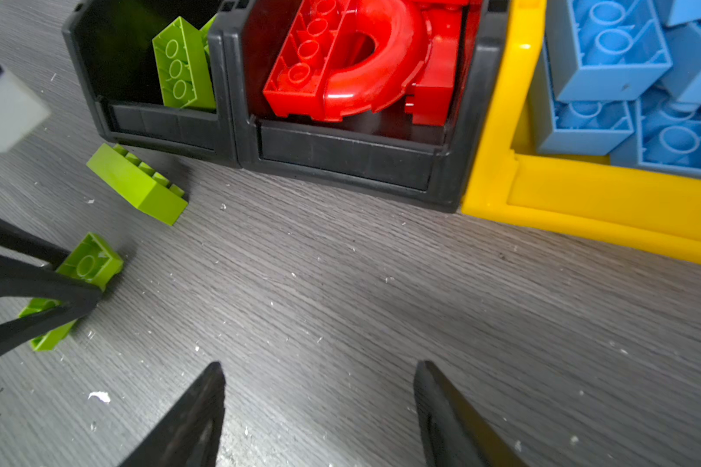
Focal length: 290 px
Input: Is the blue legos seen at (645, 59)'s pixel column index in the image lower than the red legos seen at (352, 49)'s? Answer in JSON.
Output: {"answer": "no"}
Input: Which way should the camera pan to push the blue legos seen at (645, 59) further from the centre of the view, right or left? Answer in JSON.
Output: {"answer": "left"}
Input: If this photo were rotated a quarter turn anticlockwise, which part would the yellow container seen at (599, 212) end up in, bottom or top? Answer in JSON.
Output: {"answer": "top"}
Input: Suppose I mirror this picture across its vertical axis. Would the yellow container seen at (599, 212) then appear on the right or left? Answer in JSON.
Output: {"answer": "left"}
